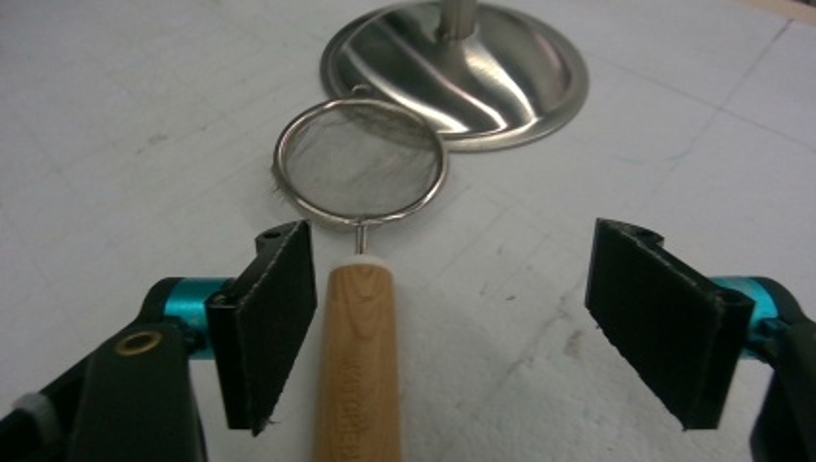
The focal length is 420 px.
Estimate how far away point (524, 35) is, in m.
0.236
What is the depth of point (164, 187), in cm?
17.7
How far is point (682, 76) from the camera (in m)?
0.226
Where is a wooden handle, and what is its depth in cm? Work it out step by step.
Position in the image: (358, 405)
Edge pixels: (322, 362), (395, 362)
Apparent span = 395 − 322 = 73 px
True span ≈ 2.0 cm
Distance = focal length × true span / apparent span = 420 × 2.0 / 73 = 11.5 cm
